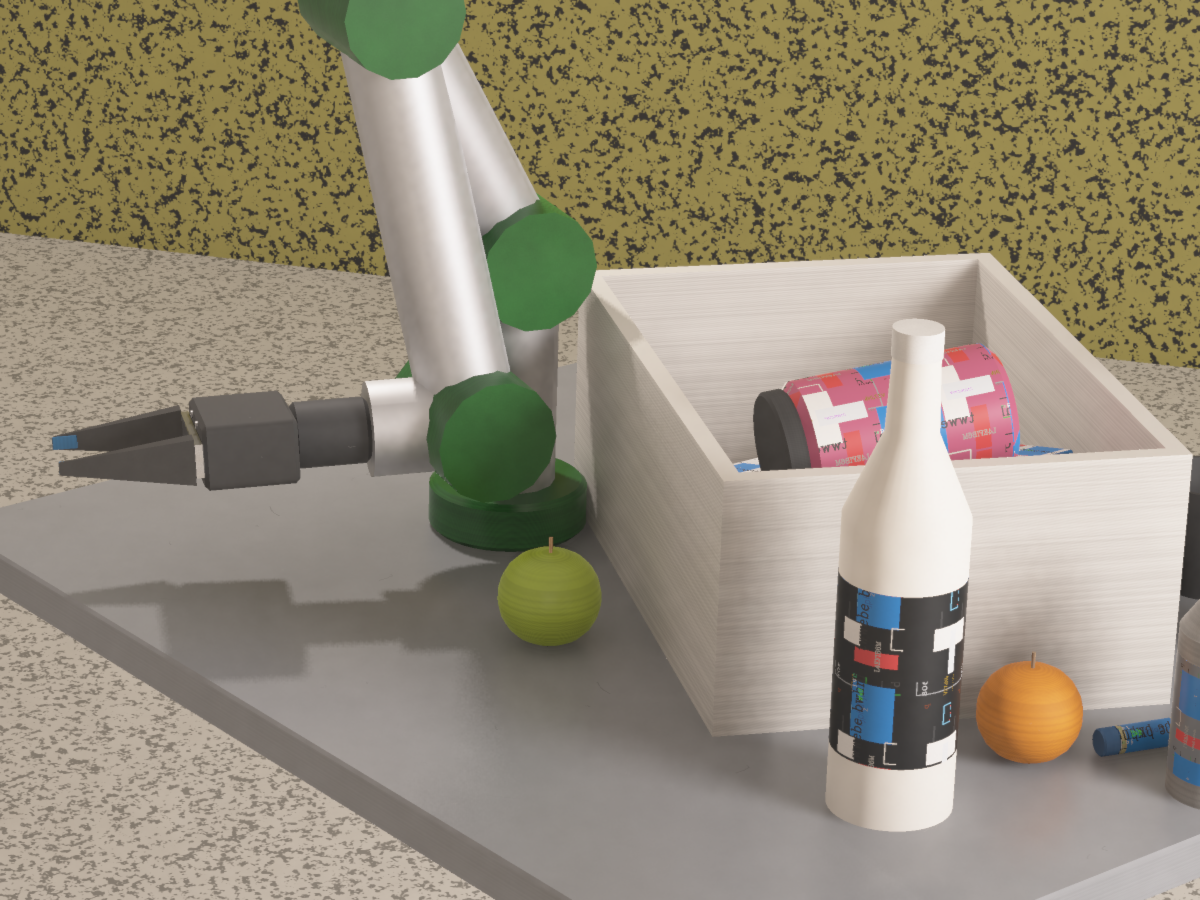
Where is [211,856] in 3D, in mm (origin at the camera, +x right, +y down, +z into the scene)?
(-375, 392, 3674)

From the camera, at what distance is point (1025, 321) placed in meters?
2.613

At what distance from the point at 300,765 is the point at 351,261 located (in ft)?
9.893

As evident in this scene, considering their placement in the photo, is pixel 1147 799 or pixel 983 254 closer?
pixel 1147 799

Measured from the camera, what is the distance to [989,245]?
16.634ft

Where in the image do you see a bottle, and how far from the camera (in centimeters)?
(901, 609), 219.0 centimeters

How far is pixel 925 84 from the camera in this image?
5016mm

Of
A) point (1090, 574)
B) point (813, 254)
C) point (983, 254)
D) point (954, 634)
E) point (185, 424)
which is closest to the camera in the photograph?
point (954, 634)

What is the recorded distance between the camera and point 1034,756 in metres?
2.310

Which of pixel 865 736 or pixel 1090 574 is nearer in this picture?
pixel 865 736

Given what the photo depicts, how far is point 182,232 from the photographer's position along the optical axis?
5.371m

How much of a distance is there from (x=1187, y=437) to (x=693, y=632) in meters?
2.524

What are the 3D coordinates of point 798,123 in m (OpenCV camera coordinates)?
(0.265, -0.435, 5.080)

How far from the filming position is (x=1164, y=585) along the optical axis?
2.387 meters

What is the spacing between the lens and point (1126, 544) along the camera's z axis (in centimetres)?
237.0

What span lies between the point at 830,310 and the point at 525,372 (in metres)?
0.241

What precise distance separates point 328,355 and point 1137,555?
2.726 metres

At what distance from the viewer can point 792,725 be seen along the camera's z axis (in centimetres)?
236.4
